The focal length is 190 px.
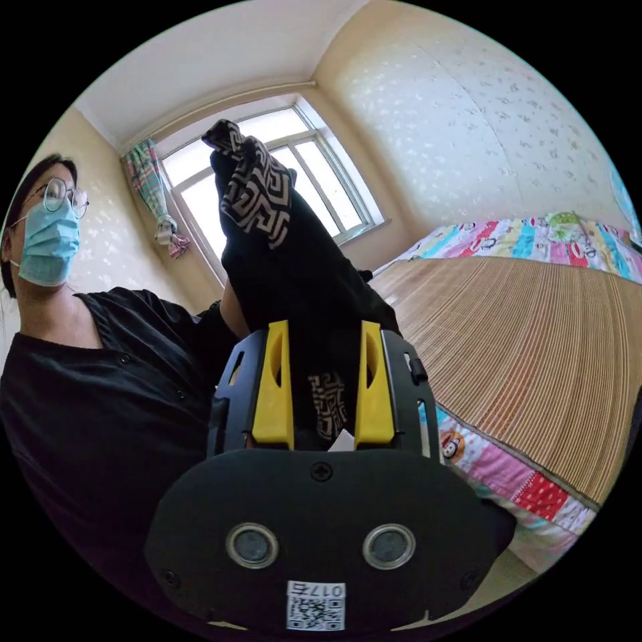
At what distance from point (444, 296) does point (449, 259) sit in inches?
17.20

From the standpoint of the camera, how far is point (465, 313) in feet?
1.74

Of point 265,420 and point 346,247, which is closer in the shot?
point 265,420

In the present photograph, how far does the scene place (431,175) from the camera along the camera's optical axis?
1209 millimetres

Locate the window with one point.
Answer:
(301,180)

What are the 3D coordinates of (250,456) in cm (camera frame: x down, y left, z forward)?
(3.9, 2.1, 4.6)

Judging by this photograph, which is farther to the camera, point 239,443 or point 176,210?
point 176,210

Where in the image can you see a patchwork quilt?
[514,481]

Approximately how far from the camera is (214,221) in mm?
1420

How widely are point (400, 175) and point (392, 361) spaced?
2.24m

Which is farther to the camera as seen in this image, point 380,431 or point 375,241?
point 375,241

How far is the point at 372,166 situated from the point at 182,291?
2292 millimetres

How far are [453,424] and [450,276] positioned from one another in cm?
73.2

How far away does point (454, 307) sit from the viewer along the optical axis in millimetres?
586

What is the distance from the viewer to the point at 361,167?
60.71 inches

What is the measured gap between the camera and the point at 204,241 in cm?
140.2

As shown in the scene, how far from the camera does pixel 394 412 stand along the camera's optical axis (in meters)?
0.07

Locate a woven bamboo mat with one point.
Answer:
[535,361]

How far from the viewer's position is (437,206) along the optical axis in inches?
54.66

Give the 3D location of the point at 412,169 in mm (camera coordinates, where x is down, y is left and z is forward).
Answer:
(-1530, -897, 1310)
